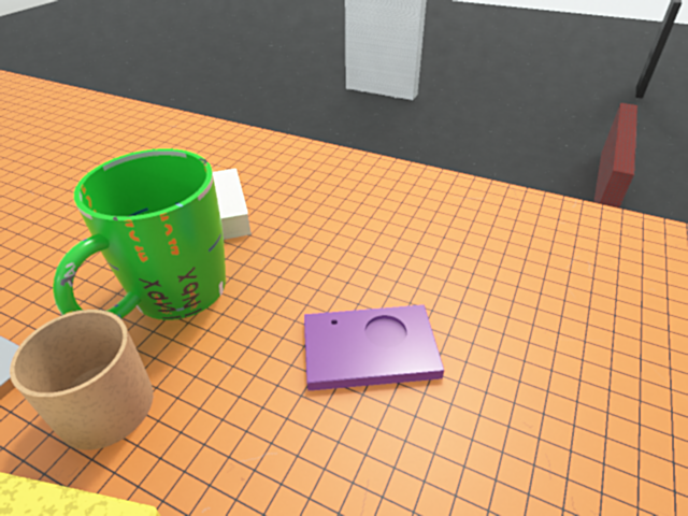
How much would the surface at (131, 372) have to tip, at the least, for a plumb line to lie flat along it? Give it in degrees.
1°
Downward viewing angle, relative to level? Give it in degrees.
41°
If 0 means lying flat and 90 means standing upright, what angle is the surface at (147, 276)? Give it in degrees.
85°
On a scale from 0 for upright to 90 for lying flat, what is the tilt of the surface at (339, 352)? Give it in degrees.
90°
